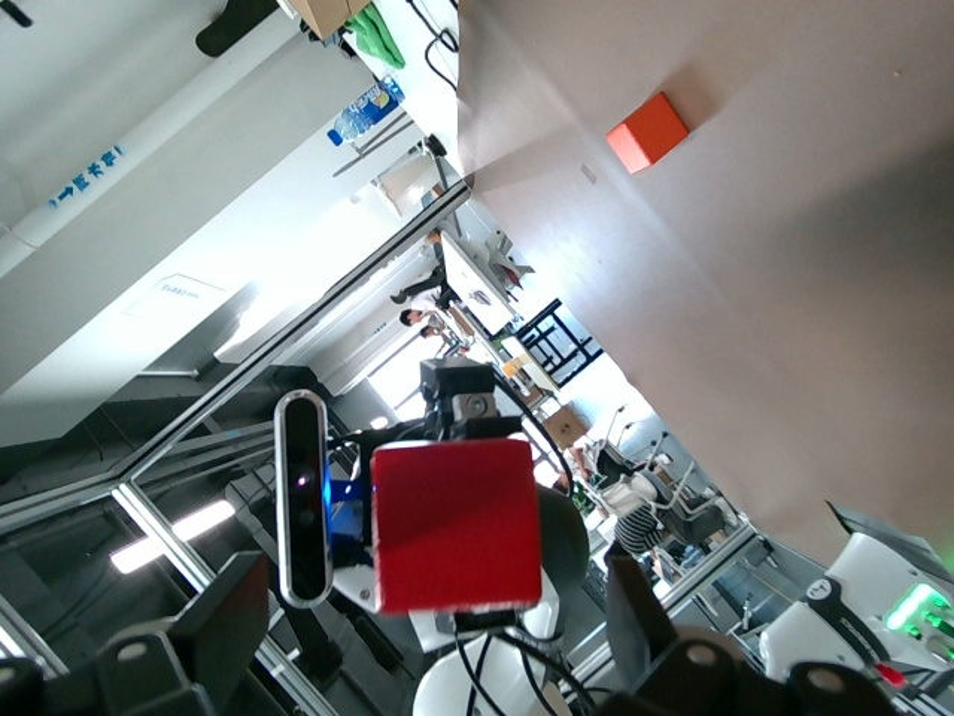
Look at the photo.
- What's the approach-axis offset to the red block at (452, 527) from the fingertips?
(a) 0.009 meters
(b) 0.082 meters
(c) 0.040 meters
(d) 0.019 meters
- c
